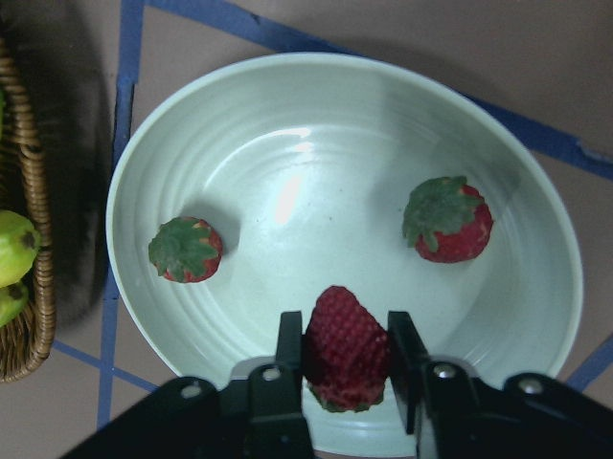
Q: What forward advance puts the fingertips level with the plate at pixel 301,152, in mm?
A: about 30 mm
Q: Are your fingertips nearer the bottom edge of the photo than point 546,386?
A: no
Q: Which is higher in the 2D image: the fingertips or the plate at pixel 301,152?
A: the plate at pixel 301,152
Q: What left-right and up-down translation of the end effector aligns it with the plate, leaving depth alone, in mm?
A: left by 17 mm; up by 64 mm
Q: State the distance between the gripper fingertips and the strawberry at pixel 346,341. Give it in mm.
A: about 22 mm
